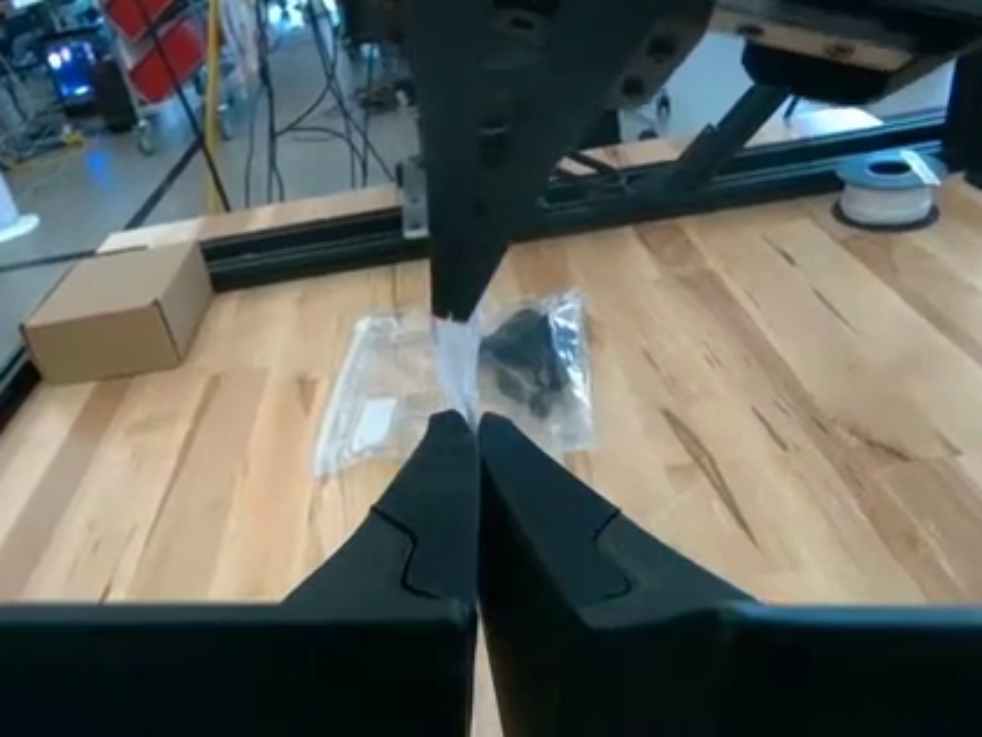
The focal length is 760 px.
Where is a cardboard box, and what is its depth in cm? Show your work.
Pixel: (112, 322)
Opposite edges: (21, 330), (209, 299)
Apparent size = √((209 - 21)² + (330 - 299)²) = 191 px
Real size ≈ 13.5 cm
Depth = focal length × real size / apparent size = 760 × 13.5 / 191 = 53.7 cm
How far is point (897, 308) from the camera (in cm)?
44.4
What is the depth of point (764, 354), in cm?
43.0
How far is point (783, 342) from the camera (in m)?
0.435
